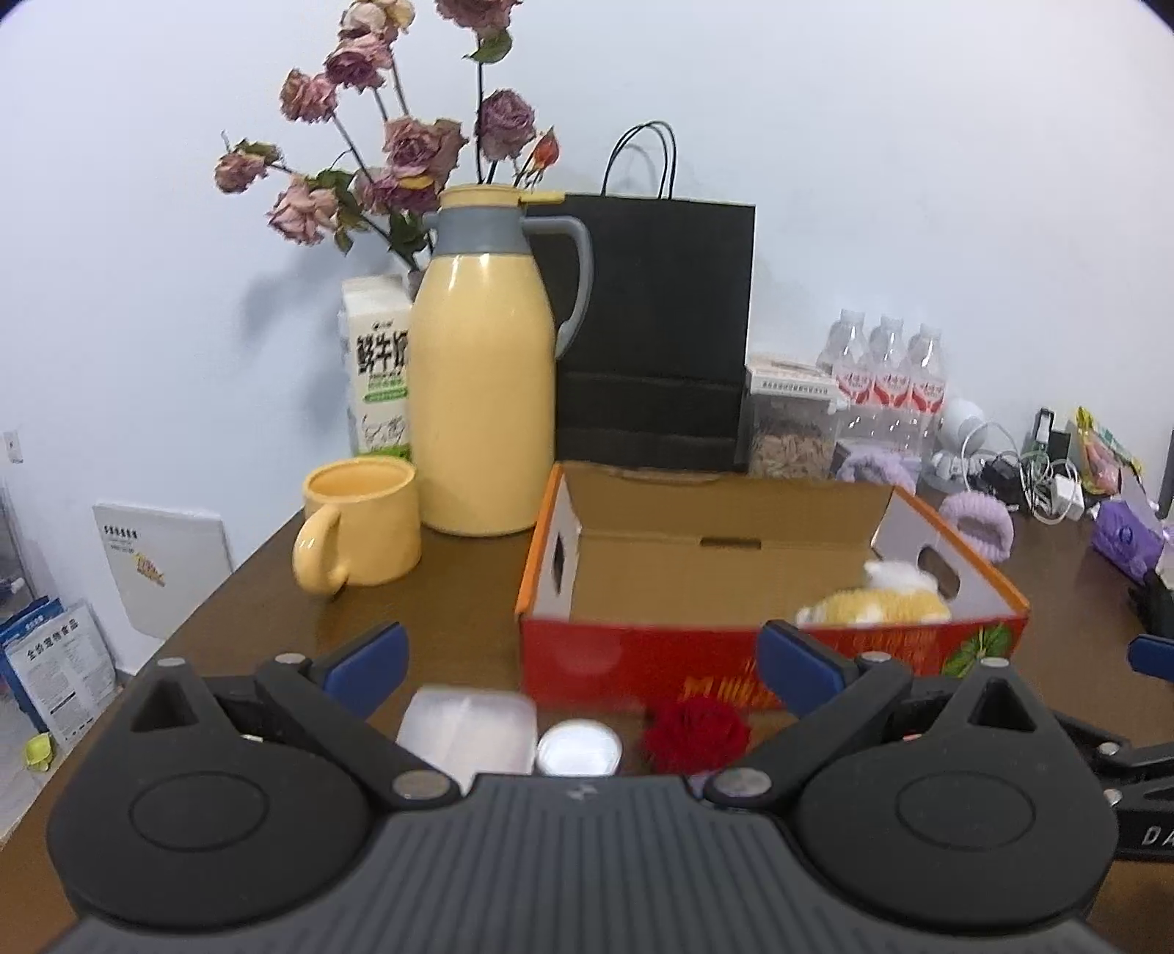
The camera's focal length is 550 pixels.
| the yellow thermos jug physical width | 13.1 cm |
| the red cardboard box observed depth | 44.3 cm |
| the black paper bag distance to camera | 58.9 cm |
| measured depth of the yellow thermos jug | 44.0 cm |
